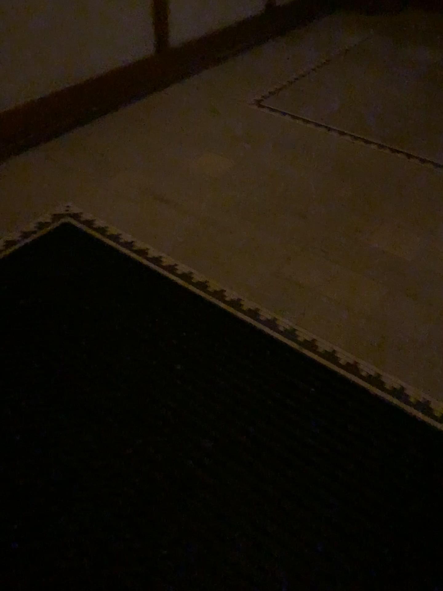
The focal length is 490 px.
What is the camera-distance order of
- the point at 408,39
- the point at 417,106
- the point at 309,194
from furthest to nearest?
the point at 408,39 > the point at 417,106 > the point at 309,194

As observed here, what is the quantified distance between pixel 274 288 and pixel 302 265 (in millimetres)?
195

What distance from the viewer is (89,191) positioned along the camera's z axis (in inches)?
90.9

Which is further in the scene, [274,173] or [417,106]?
[417,106]

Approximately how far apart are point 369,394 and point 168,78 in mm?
2560

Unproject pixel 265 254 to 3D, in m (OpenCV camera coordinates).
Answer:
(0.19, -0.15, 2.05)

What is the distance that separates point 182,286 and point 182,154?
39.8 inches

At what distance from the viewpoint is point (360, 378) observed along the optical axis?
1.59m

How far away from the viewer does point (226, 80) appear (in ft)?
11.1

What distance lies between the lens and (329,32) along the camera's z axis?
4211mm

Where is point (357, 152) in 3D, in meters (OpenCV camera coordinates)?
(0.76, -0.76, 2.71)

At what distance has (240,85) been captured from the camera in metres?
3.33

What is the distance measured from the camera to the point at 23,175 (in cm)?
240

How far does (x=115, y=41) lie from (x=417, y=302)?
2.20m

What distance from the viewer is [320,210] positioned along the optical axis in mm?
2297

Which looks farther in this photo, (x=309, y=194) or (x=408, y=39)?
(x=408, y=39)

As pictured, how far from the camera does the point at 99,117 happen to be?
2873mm

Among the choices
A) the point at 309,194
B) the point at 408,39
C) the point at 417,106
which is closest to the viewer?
the point at 309,194

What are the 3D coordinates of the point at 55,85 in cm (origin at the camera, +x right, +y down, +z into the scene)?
(-87, -108, 260)

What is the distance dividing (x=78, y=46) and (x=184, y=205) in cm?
115

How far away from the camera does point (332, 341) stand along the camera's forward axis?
1702mm

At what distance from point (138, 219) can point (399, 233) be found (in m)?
1.16
